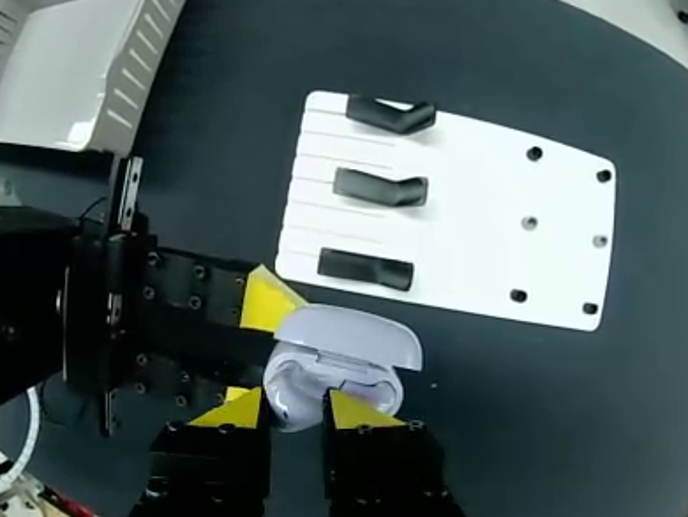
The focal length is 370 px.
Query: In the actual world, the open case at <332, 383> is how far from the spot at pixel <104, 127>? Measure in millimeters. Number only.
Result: 285
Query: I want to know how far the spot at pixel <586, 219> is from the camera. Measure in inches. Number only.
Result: 11.3
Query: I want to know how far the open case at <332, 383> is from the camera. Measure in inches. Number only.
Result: 4.3
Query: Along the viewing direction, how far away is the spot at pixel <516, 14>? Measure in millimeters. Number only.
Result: 295
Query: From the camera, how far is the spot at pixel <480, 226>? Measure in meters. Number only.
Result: 0.290
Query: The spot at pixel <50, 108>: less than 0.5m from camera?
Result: yes
